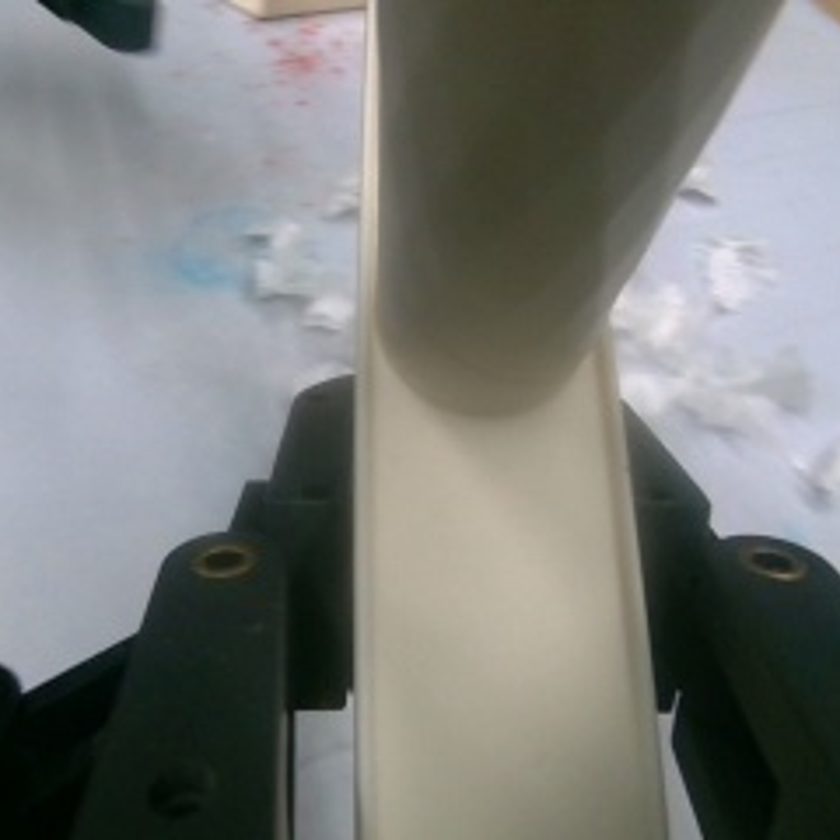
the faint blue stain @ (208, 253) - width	27 mm.
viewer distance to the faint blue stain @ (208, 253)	277 mm.
